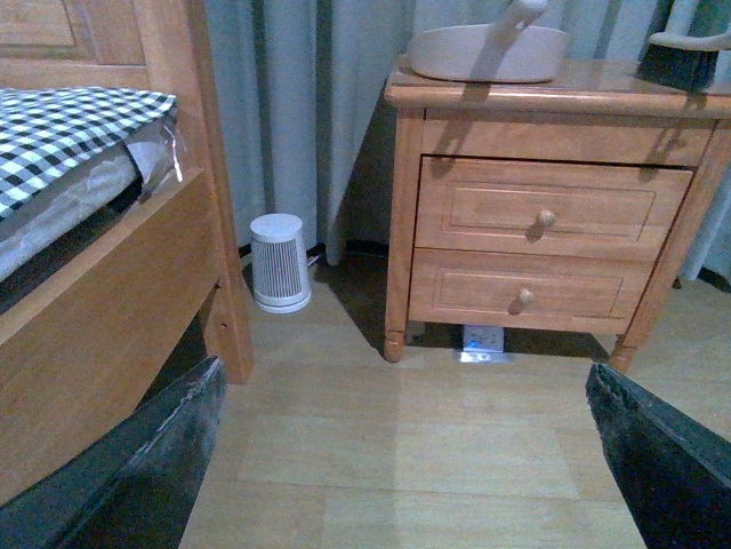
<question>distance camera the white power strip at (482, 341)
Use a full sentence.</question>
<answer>From the viewpoint of this photo, the white power strip at (482, 341) is 36.9 inches away.</answer>
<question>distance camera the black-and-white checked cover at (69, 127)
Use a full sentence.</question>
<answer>From the viewpoint of this photo, the black-and-white checked cover at (69, 127) is 16.1 inches away.</answer>
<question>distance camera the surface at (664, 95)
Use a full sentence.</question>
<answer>From the viewpoint of this photo, the surface at (664, 95) is 23.4 inches away.</answer>
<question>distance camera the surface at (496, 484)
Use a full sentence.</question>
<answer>From the viewpoint of this photo, the surface at (496, 484) is 26.6 inches away.</answer>
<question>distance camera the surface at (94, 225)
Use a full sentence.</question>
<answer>From the viewpoint of this photo, the surface at (94, 225) is 16.7 inches away.</answer>
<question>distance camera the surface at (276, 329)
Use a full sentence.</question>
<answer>From the viewpoint of this photo, the surface at (276, 329) is 38.2 inches away.</answer>
